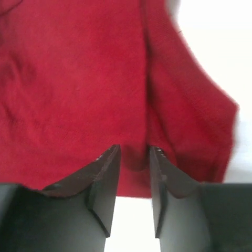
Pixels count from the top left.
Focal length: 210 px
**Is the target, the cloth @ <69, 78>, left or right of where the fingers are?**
left

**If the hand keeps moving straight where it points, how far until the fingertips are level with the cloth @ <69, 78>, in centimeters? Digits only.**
6.3

